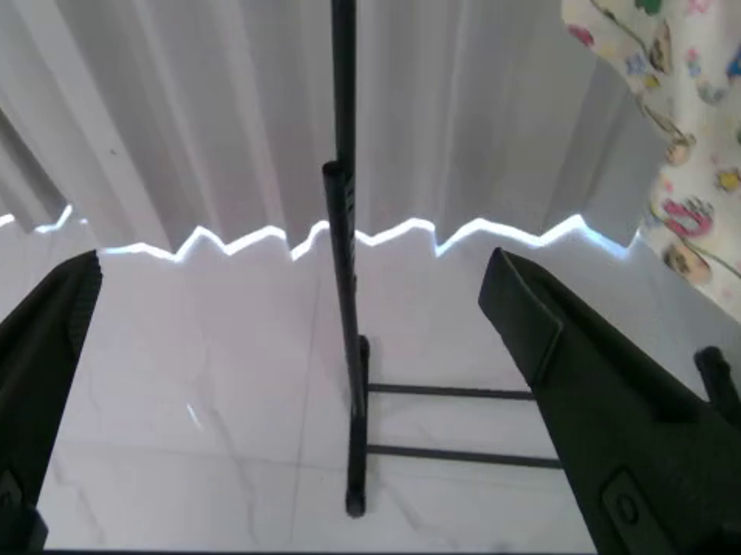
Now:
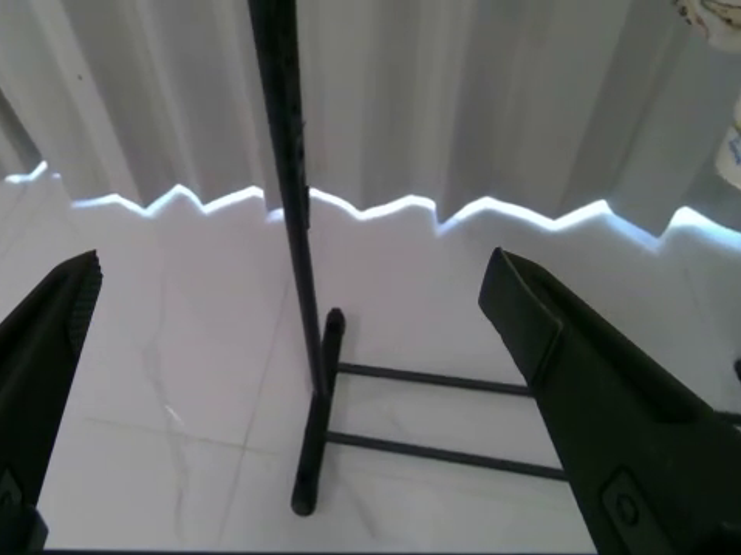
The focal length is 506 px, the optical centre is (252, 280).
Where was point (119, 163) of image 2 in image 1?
[145, 208]
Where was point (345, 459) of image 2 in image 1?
[386, 466]
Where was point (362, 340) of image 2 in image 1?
[385, 362]
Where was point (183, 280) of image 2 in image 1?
[220, 316]
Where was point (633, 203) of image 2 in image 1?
[604, 216]
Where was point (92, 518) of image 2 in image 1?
[178, 537]
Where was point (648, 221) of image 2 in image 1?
[617, 233]
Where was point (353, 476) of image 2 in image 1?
[394, 480]
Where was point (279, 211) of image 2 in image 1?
[297, 244]
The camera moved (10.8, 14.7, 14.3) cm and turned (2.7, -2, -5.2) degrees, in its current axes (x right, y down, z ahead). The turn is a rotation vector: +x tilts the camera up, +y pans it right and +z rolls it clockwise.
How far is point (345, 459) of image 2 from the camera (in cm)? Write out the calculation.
In image 1: (386, 466)
Lens distortion: small
Corrected for the turn = (386, 466) rotated by (-2.7, 2, 5.2) degrees = (389, 508)
Parallax in y = 508 - 459 = 49 px
Pixels from centre = 508 - 280 = 228 px
Depth = (focal length × move down - pixels from centre × move ahead) / parallax = (506 × 14.7 - 228 × 14.3) / 49 = (7438.2 - 3260.4) / 49 = 4177.8 / 49 = 85.3 cm
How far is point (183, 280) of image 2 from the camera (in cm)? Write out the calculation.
In image 1: (220, 316)
Lens distortion: small
Corrected for the turn = (220, 316) rotated by (-2.7, 2, 5.2) degrees = (233, 338)
Parallax in y = 338 - 280 = 58 px
Pixels from centre = 338 - 280 = 58 px
Depth = (focal length × move down - pixels from centre × move ahead) / parallax = (506 × 14.7 - 58 × 14.3) / 58 = (7438.2 - 829.4) / 58 = 6608.8 / 58 = 113.9 cm
